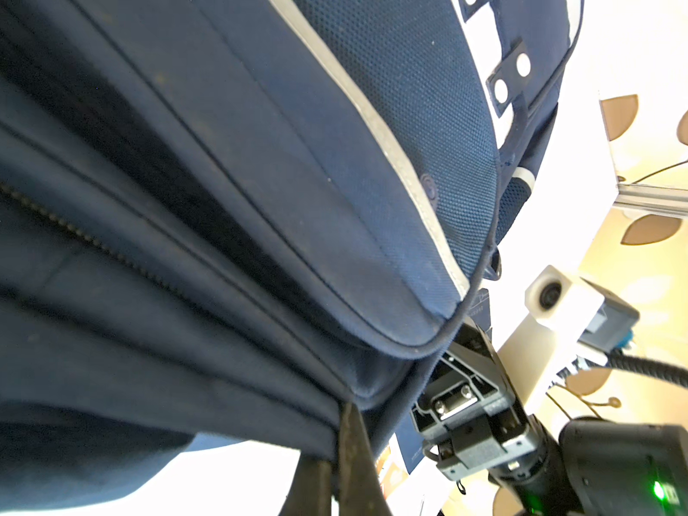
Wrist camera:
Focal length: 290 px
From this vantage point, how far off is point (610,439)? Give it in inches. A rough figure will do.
8 in
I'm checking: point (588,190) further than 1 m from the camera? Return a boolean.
False
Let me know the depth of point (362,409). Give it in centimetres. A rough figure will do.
9 cm
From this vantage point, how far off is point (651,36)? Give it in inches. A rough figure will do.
14 in
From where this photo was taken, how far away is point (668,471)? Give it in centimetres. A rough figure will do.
17 cm
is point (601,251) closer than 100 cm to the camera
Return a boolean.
True
